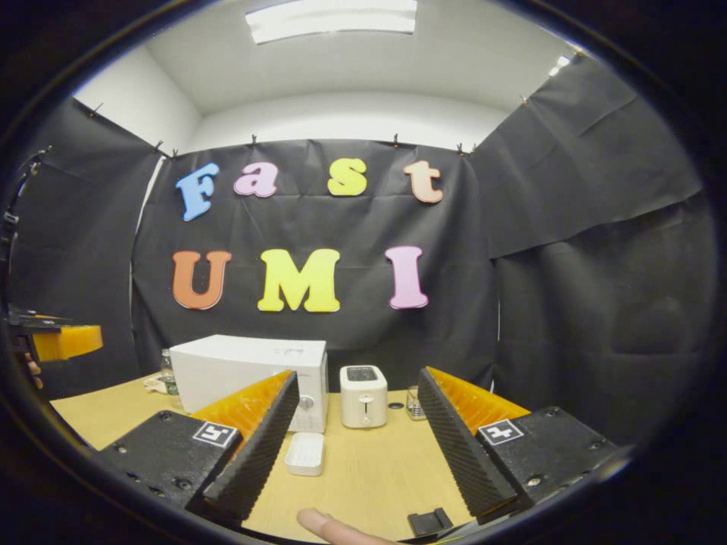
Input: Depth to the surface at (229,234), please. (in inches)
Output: 40.0 in
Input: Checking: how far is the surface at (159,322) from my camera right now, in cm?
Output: 83.5 cm
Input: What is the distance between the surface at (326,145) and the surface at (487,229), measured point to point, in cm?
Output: 100.5 cm
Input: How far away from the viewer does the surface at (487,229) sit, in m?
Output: 1.083 m
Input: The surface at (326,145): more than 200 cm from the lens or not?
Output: no
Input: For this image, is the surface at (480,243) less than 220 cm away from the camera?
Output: yes
